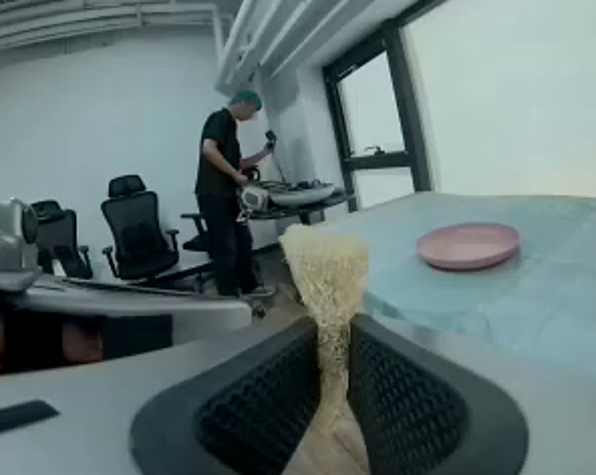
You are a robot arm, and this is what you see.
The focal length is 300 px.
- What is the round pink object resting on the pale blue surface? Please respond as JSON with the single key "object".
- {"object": "plate"}
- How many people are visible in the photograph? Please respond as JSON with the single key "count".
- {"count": 1}
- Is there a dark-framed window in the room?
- Yes, there is a dark-framed window in the room.
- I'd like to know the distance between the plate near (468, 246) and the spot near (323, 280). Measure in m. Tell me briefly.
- They're about 0.711 meters apart.
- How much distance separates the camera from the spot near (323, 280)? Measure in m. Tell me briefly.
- The spot near (323, 280) sits about 0.110 meters away.
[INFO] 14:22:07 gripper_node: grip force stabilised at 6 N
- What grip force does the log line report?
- 6 N
